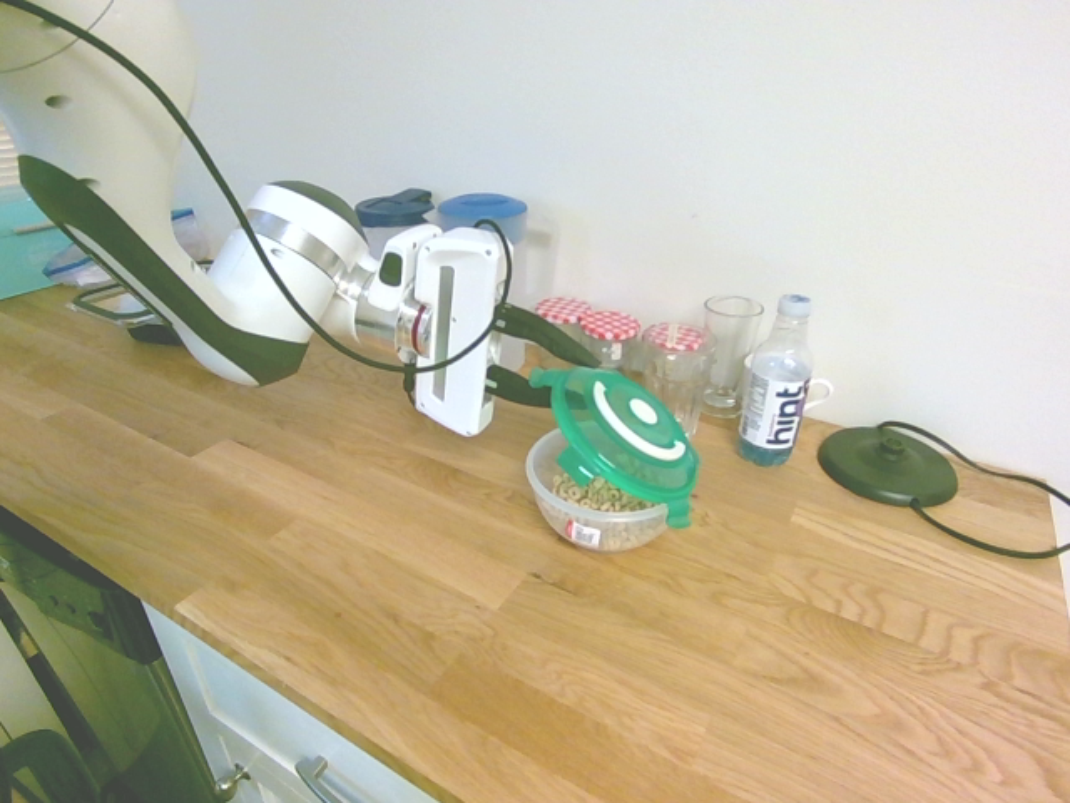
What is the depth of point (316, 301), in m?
0.551
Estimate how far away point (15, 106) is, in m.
0.333
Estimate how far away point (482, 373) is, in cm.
60.9
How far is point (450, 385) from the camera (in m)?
0.627
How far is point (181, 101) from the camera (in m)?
0.373
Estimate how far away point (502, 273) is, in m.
0.575
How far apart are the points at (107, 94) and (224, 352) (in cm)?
20.4
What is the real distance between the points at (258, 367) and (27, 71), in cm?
24.7
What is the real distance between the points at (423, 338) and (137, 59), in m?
0.312
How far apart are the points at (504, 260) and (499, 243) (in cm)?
2.0
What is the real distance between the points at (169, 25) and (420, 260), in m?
0.248
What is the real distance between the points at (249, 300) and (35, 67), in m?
0.216
